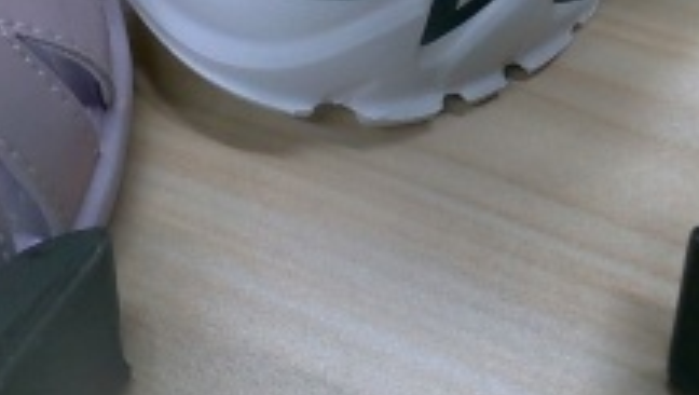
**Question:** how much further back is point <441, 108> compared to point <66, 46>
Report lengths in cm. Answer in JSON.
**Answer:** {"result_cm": 2.8}

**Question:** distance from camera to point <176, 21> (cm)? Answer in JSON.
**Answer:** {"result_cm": 11.0}

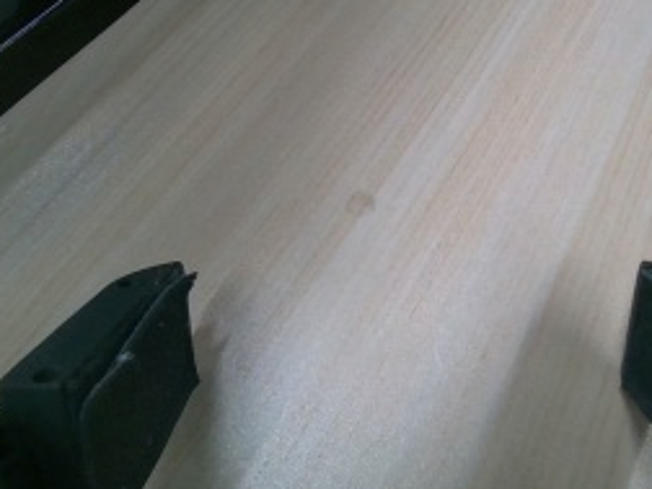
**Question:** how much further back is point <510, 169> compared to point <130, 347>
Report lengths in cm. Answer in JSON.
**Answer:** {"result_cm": 5.4}

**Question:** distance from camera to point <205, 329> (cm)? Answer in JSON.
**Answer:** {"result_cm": 10.9}

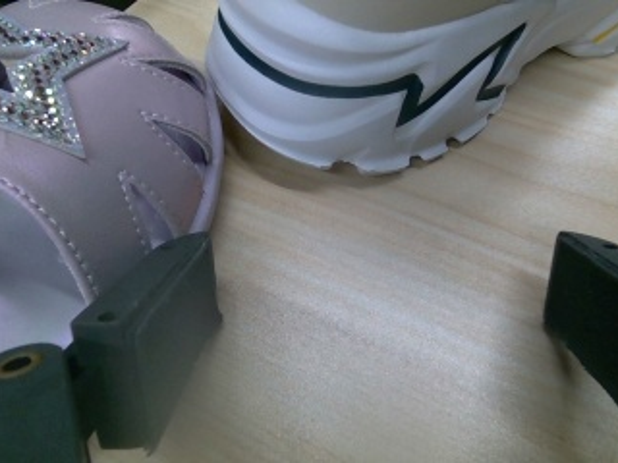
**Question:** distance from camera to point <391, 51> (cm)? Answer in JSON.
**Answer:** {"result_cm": 9.2}

